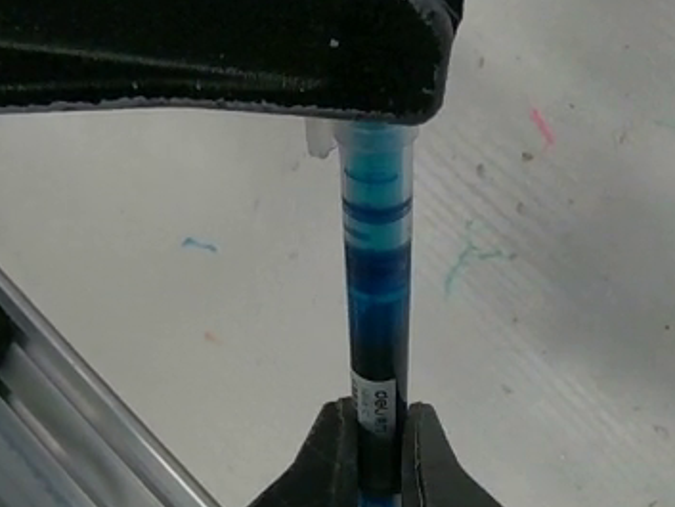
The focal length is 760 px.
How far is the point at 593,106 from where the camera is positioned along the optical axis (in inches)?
8.77

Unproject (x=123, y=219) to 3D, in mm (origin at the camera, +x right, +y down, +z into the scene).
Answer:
(-88, -14, 317)

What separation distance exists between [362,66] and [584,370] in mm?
178

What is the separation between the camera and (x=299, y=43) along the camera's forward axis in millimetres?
80

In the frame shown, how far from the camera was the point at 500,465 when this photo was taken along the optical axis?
0.249 meters

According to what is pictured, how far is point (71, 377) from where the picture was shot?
33.9 cm

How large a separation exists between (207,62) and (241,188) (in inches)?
8.10

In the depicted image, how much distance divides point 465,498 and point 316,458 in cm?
2.5

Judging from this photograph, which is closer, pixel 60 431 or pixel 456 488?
pixel 456 488

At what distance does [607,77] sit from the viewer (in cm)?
22.0

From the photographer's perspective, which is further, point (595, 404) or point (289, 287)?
point (289, 287)

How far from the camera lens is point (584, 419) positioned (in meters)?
0.234

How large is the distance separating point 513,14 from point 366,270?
153 millimetres

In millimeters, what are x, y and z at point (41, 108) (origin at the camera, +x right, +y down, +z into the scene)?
(-31, -15, 82)

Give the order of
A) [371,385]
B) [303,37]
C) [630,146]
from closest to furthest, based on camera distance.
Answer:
1. [303,37]
2. [371,385]
3. [630,146]

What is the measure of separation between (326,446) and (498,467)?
15.4cm

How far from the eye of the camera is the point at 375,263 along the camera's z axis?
0.107m

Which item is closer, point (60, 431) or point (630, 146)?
point (630, 146)

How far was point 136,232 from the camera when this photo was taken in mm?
314

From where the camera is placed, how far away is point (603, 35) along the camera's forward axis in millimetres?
219

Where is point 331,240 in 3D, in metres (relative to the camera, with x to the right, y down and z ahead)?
(-0.002, -0.005, 0.270)

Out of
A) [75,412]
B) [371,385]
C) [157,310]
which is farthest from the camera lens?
[75,412]

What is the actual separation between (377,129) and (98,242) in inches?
9.95
